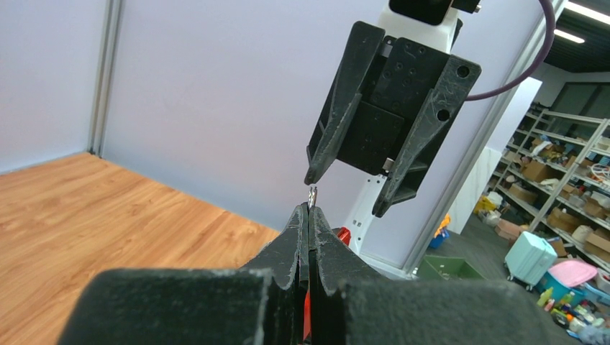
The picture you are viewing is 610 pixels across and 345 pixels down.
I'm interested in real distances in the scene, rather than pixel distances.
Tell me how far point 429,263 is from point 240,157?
63.6 cm

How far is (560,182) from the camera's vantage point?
4.209 m

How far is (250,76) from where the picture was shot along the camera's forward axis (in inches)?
32.85

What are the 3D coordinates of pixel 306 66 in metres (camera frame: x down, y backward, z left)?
(-0.283, -0.806, 0.010)

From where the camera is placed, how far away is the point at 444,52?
22.2 cm

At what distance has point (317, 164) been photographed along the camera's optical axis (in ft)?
0.581

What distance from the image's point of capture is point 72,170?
78.6cm

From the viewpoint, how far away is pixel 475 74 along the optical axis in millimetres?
197

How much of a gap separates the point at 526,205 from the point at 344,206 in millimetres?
4869

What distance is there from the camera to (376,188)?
0.596 m

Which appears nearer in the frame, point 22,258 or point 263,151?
point 22,258

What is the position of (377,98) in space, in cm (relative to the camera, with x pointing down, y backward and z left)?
(-5.6, -22.7, -4.9)

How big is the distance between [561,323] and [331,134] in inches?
141.09

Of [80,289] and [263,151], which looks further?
[263,151]

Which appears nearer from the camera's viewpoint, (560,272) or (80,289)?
(80,289)

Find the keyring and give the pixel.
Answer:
[311, 195]

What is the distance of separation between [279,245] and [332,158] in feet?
0.354

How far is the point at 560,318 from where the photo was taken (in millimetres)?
2731
